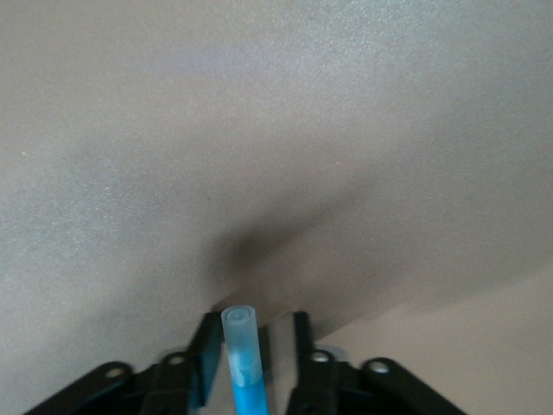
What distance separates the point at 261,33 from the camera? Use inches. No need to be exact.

5 inches, roughly.

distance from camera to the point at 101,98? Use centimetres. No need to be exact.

Roughly 13 centimetres.

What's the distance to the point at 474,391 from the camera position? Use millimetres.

That's 169 millimetres.

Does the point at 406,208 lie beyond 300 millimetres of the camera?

No

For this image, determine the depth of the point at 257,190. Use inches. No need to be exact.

Maybe 6 inches.

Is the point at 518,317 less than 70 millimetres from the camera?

No

